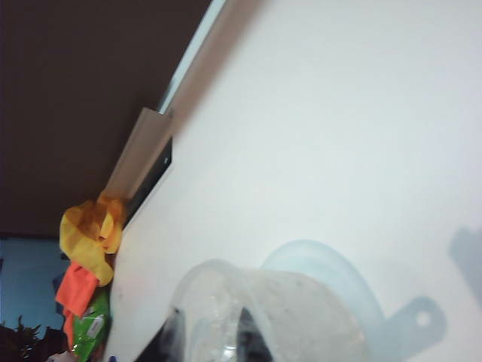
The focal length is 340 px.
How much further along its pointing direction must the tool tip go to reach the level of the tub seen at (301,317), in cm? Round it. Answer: 6
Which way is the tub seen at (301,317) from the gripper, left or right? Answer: right
